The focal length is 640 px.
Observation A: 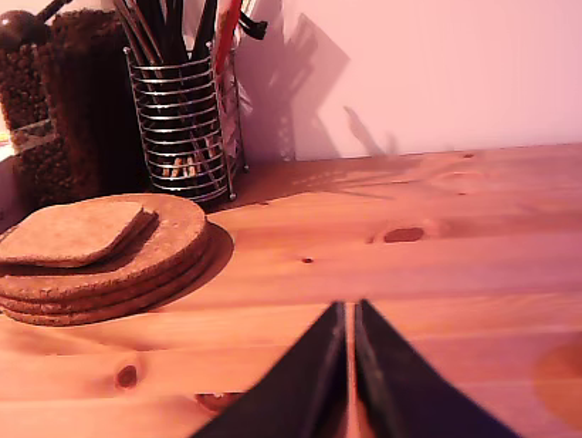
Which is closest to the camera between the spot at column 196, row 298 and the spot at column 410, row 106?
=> The spot at column 196, row 298
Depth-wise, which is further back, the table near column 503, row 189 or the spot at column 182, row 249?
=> The table near column 503, row 189
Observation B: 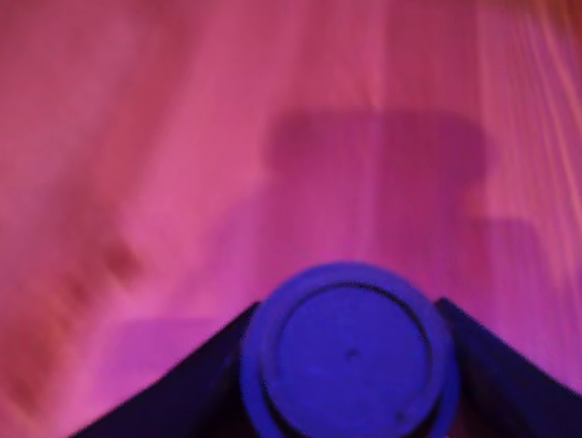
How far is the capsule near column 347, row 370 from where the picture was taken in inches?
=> 4.0 in
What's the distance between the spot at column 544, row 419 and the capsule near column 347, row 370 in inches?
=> 1.2 in
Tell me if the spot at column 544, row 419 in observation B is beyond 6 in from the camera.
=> No
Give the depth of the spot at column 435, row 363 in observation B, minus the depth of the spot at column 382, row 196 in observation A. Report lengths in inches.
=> -21.3 in
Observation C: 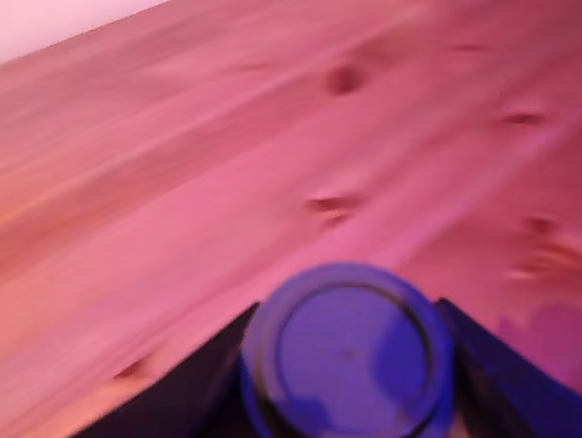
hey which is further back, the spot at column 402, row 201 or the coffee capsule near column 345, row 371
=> The spot at column 402, row 201
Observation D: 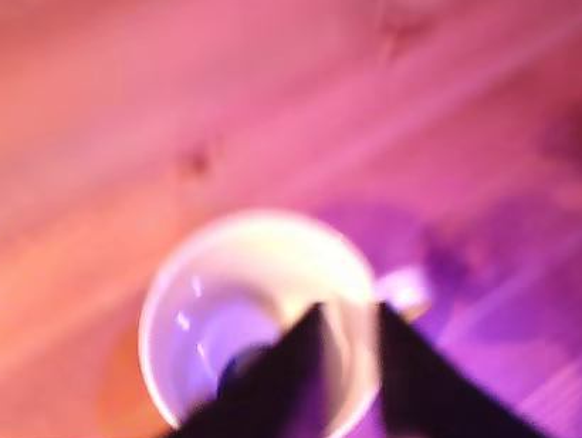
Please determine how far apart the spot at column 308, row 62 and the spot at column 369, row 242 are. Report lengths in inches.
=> 4.5 in
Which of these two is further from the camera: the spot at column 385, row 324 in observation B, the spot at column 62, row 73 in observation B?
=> The spot at column 62, row 73 in observation B
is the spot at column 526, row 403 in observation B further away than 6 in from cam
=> No
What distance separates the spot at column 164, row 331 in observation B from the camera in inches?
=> 8.7 in
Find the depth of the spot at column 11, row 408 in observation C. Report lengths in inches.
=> 12.3 in
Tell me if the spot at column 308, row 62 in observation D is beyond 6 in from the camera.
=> Yes
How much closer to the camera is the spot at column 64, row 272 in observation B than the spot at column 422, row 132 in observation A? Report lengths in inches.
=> 19.1 in
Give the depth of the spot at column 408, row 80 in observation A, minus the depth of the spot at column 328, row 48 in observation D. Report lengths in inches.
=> 12.8 in
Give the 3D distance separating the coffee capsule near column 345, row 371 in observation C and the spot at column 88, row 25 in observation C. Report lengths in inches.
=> 21.4 in
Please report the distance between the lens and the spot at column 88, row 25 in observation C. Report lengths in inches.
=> 22.6 in
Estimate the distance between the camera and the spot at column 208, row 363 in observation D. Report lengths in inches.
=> 11.5 in
